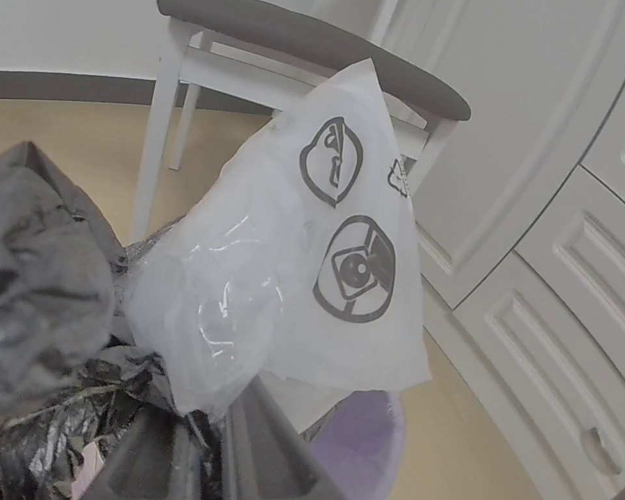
Pixel x=17, y=60 appears at a camera distance of 60cm.
Between pixel x=5, y=34 and pixel x=350, y=463, the one closer to the camera is pixel x=350, y=463.
The actual distance between pixel x=350, y=463 and pixel x=17, y=60 is close to 115cm.
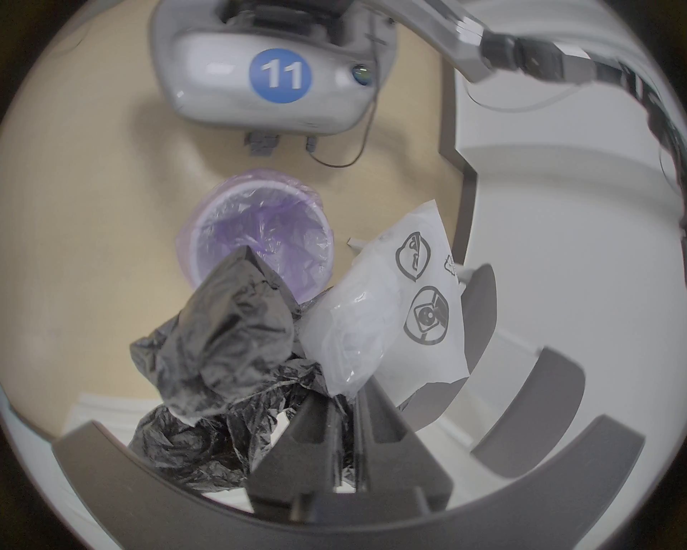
Pixel x=437, y=246 appears at a camera distance of 8cm.
Between pixel x=210, y=145 and pixel x=313, y=124, the one closer to the camera is pixel x=313, y=124.
The actual distance between pixel x=342, y=139 and pixel x=498, y=235 is close to 86cm.
